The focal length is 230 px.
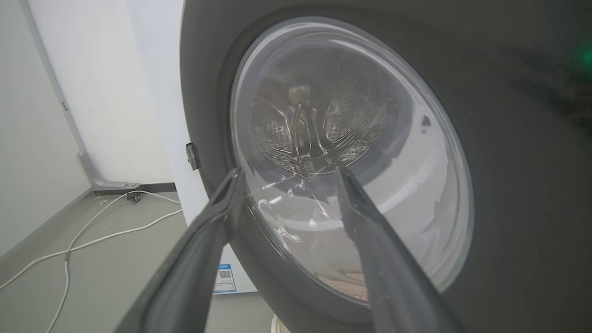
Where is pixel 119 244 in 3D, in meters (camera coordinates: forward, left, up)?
(0.833, 0.653, -0.312)

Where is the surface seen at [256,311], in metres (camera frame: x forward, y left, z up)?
(0.598, 0.098, -0.397)

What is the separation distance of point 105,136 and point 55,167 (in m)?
0.22

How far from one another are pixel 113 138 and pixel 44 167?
26.1 centimetres

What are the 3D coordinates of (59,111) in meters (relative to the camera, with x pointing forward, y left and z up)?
(0.916, 0.986, 0.210)

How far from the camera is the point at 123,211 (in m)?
1.01

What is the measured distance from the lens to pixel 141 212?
39.41 inches

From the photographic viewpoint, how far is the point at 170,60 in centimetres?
35.6

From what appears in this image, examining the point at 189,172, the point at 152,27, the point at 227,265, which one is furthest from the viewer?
the point at 227,265

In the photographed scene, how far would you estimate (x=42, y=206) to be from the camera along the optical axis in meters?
0.84

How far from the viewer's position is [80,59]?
86.4 centimetres

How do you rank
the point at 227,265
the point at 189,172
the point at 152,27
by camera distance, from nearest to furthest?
the point at 152,27 → the point at 189,172 → the point at 227,265

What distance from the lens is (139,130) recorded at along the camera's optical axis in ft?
3.28

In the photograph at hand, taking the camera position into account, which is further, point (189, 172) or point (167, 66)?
point (189, 172)

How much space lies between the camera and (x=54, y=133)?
0.90m

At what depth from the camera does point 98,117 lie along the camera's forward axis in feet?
3.17

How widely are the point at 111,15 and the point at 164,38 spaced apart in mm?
749

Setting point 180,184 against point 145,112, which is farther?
point 145,112

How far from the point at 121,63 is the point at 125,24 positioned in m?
0.15

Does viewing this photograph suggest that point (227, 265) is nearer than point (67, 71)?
Yes

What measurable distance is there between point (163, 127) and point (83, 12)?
832 mm

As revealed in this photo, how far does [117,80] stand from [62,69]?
0.736ft

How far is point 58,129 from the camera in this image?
0.92 metres
